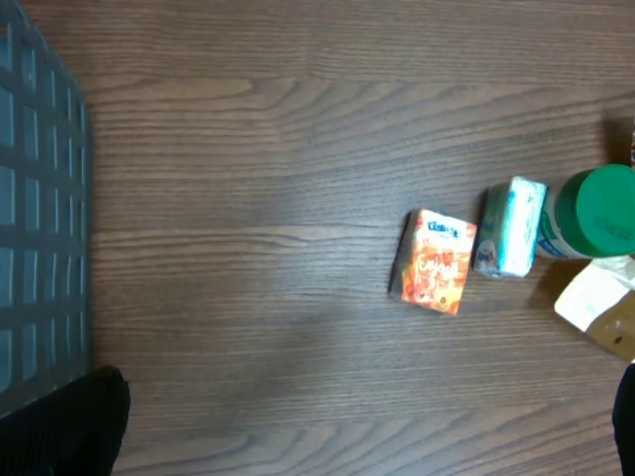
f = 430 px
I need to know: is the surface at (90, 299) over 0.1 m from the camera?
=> Yes
